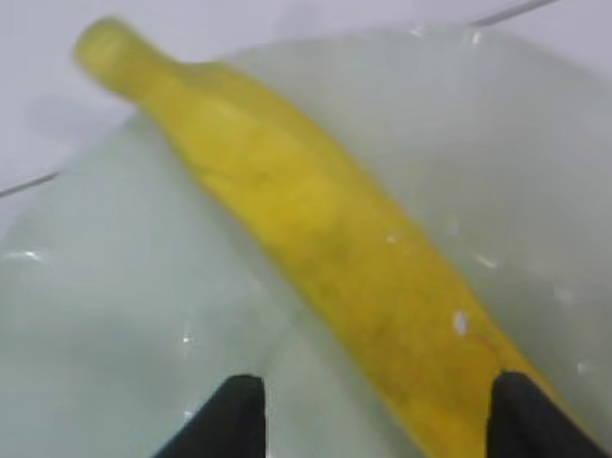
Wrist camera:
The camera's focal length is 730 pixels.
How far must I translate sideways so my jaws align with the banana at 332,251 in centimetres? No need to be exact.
Left 1 centimeter
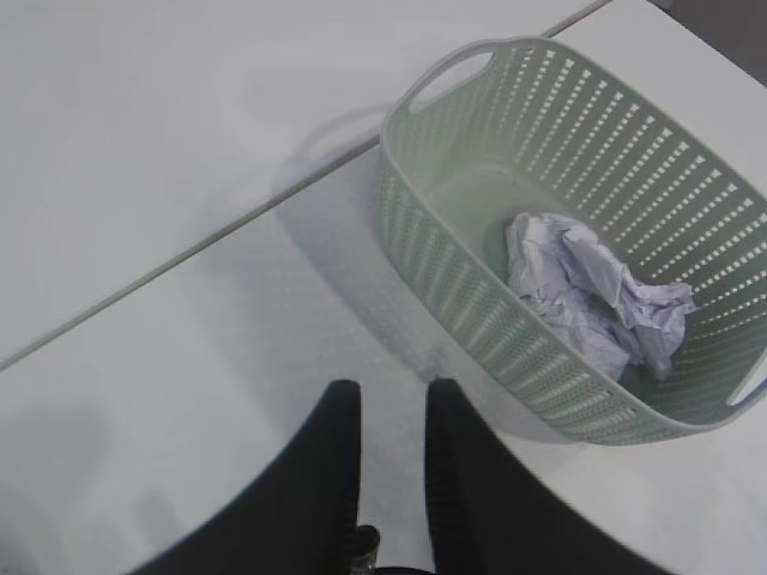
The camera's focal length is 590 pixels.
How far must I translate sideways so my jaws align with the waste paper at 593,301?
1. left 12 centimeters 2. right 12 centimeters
2. right 12 centimeters
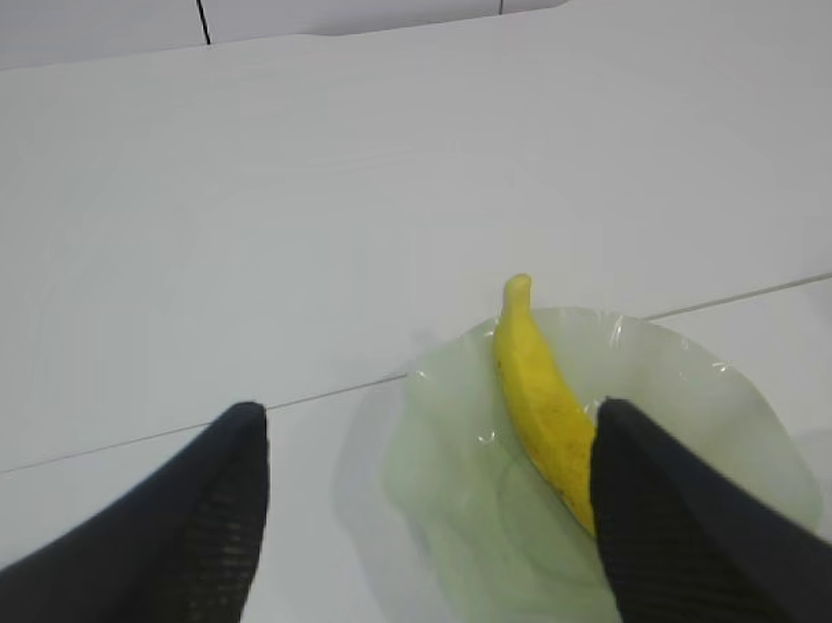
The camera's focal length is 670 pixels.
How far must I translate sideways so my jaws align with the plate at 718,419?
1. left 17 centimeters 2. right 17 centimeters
2. right 17 centimeters
